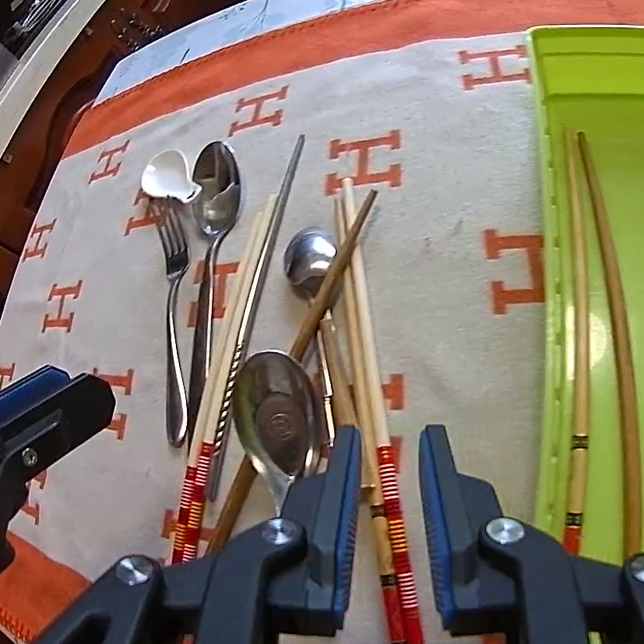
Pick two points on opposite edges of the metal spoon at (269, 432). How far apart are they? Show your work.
Actual size ~ 3.7 cm
Opposite edges: (238, 436), (317, 428)
Apparent size = sqrt((317 - 238)**2 + (436 - 428)**2) = 79 px
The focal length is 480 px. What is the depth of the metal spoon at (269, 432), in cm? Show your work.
Distance = focal length * actual size / apparent size = 480 * 3.7 / 79 = 22.5 cm
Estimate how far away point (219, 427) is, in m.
0.227
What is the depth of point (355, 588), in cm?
18.2
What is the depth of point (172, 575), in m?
0.069
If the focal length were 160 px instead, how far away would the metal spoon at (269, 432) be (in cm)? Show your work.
Distance = focal length * actual size / apparent size = 160 * 3.7 / 79 = 7.5 cm
